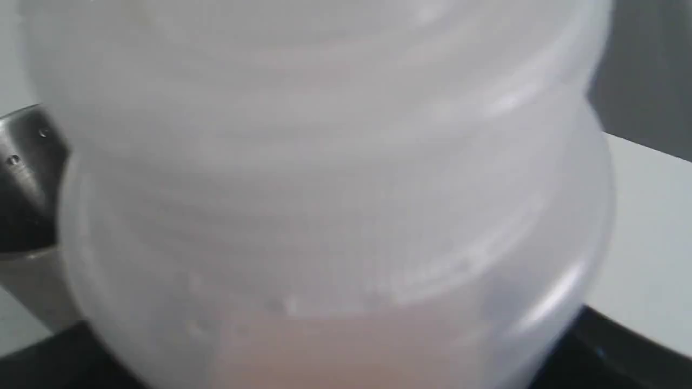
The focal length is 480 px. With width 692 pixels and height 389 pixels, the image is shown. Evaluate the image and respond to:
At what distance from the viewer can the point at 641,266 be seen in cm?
31.3

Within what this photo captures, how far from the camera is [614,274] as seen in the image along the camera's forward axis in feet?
1.01

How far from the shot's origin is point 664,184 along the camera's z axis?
36.9 centimetres

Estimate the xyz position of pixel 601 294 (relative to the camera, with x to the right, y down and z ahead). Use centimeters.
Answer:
(15.5, 6.8, 29.6)

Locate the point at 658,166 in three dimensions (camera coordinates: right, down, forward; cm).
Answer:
(24.6, -1.3, 38.4)

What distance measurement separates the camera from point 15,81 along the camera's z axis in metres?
0.42

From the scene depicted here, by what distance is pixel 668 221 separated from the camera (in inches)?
13.48

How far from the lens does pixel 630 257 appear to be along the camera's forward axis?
317mm

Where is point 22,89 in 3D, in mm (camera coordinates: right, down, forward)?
(-276, -80, 413)

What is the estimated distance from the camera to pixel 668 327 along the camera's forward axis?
11.10 inches

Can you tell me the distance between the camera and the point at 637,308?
0.951 feet

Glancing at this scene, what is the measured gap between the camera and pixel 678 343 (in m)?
0.27
